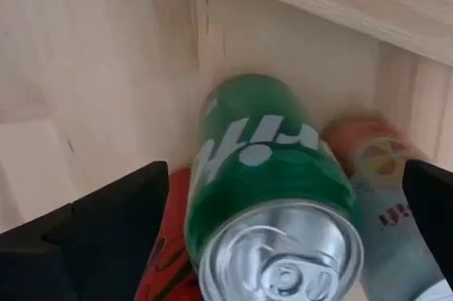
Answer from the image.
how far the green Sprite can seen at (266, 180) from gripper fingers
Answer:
Around 1.0 cm to the green Sprite can seen at (266, 180).
